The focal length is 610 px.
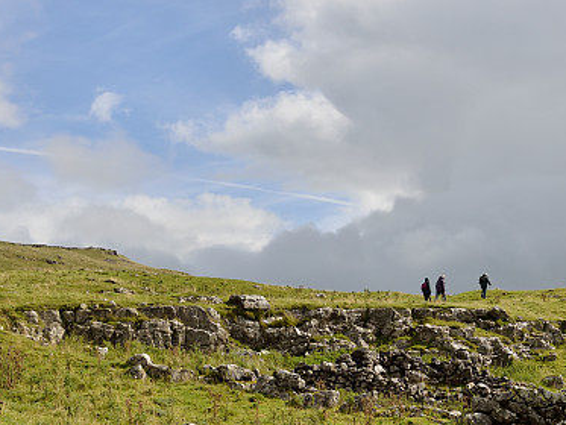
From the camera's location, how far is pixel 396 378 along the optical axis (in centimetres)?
3820

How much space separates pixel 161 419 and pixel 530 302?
1625 inches

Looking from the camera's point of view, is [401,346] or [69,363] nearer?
[69,363]

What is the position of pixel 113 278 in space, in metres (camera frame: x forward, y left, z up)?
(56.20, 15.53, -6.27)

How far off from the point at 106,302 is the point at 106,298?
1.89 metres

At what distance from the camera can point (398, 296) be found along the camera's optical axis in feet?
185

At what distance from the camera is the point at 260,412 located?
31262mm

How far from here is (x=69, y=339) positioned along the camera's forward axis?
3979 centimetres

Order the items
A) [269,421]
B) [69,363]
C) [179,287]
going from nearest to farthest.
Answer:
[269,421]
[69,363]
[179,287]

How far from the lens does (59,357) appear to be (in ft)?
116

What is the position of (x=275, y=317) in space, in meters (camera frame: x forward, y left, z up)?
(45.09, 0.53, -8.05)

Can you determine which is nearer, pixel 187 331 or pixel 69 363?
pixel 69 363

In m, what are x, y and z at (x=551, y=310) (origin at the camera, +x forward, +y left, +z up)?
(52.74, -24.05, -8.87)

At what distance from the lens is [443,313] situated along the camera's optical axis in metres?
47.3

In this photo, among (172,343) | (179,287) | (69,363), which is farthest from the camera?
(179,287)

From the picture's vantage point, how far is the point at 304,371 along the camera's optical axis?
3827 centimetres

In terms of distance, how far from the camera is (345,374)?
38.4 metres

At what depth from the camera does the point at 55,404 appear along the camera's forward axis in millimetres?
27343

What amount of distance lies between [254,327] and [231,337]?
6.02 ft

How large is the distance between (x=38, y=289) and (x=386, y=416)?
29.0 meters

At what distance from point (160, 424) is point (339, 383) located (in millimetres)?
15550

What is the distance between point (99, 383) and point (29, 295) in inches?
596
